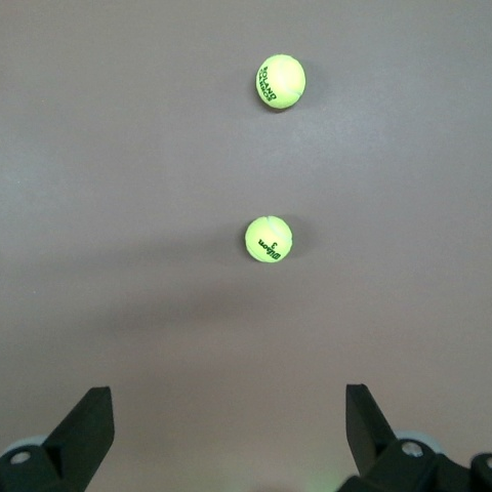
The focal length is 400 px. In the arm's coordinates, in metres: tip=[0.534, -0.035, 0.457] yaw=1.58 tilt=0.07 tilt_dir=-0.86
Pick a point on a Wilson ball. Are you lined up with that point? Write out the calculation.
Wilson ball: pixel (268, 239)
Where the gripper would land: (260, 244)
Offset right in the image ≈ 0.011 m
Offset up in the image ≈ 0.007 m
Image right, in the arm's axes = (cos(yaw), sin(yaw)) = (cos(1.58), sin(1.58)) = (-0.009, 1.000)
Image up, in the arm's axes = (-sin(yaw), cos(yaw)) = (-1.000, -0.009)
Move = offset right · image right + offset up · image up = 0.011 · (-0.009, 1.000) + 0.007 · (-1.000, -0.009) = (-0.007, 0.011) m
New position = tip + move = (0.534, -0.035) + (-0.007, 0.011) = (0.527, -0.024) m
Distance to move = √((-0.007)² + 0.011²) = 0.013 m
Lined up (within 0.02 m)? 0.013 < 0.02, so yes
